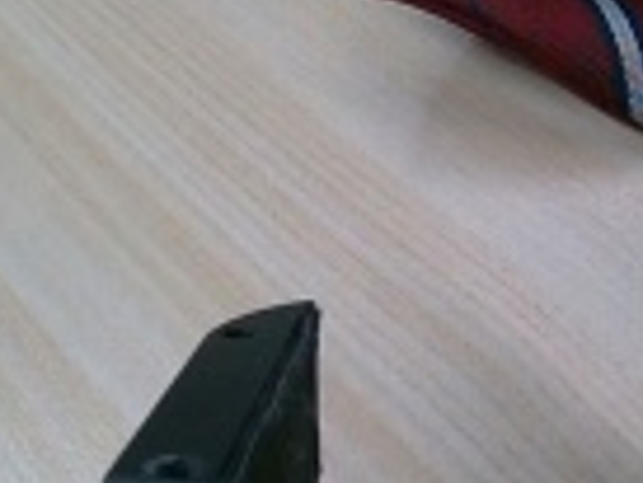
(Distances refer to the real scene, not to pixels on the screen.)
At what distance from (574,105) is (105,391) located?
0.09 metres

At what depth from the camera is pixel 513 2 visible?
151 mm

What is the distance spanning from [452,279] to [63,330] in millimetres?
67

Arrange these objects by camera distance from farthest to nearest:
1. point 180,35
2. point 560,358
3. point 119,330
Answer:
point 180,35, point 119,330, point 560,358

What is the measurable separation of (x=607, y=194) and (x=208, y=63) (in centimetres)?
8.0

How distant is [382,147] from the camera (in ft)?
0.57

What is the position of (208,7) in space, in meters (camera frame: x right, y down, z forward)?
(-0.021, -0.044, 0.202)

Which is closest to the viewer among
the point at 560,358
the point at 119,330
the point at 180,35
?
the point at 560,358

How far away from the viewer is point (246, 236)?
0.17m

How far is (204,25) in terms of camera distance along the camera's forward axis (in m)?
0.20

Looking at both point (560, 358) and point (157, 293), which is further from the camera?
point (157, 293)

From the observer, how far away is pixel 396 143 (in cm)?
17.2

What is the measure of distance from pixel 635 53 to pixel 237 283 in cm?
7.3

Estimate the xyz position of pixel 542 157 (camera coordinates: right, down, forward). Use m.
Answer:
(0.035, -0.013, 0.161)

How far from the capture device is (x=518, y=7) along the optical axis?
0.15 m

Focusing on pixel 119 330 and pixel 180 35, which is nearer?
pixel 119 330

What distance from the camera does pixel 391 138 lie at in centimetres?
17.3

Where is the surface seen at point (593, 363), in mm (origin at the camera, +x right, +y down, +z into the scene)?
(39, 17, 142)

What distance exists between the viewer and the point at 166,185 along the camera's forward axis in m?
0.18

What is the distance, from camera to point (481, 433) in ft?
0.47

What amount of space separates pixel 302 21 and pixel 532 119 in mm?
50
